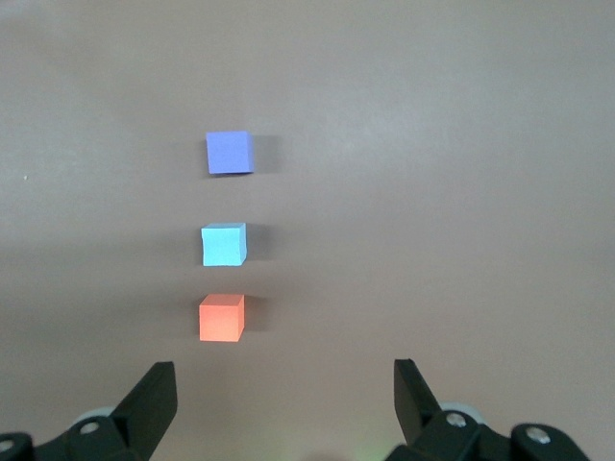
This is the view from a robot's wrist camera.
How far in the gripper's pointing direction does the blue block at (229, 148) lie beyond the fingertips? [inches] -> 15.9 inches
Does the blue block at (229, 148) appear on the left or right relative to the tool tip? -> Left
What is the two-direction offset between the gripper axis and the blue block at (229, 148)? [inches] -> Left: 4.1 inches, up: 5.4 inches
